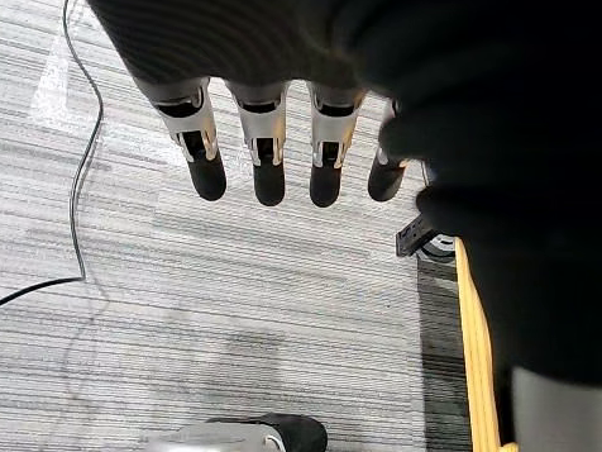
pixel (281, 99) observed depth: 13.3 cm.
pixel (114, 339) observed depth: 52.4 cm.
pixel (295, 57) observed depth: 8.3 cm.
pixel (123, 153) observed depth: 64.6 cm.
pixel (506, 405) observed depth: 6.8 cm.
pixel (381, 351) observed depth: 62.2 cm.
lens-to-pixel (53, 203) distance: 58.0 cm.
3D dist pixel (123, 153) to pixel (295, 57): 64.1 cm.
